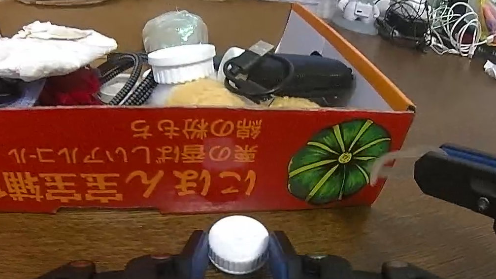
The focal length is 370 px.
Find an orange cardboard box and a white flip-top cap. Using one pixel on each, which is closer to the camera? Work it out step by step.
Orange cardboard box: at (38, 159), depth ~ 15.9 cm
White flip-top cap: at (183, 63), depth ~ 20.9 cm
Compare the depths: 15.9 < 20.9
Closer: orange cardboard box
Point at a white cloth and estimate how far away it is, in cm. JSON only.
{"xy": [44, 50], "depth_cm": 20.0}
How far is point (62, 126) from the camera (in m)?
0.15
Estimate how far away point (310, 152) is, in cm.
18.6
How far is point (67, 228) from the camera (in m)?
0.18
